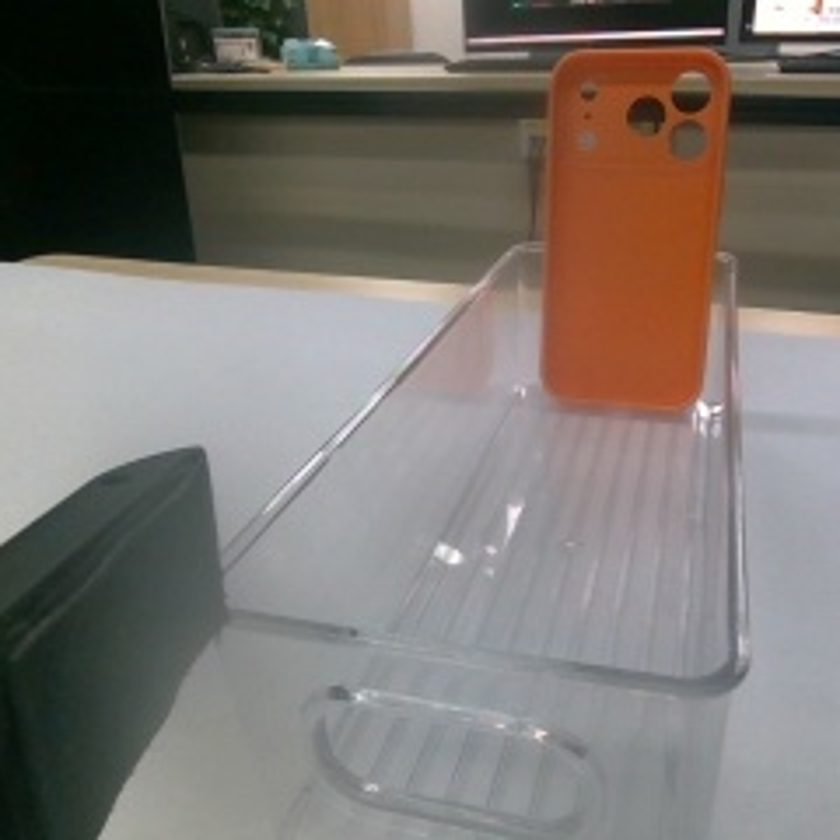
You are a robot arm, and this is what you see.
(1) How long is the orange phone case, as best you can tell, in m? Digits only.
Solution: 0.150
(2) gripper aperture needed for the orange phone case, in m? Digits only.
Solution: 0.073
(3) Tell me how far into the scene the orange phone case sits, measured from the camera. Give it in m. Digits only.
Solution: 0.322
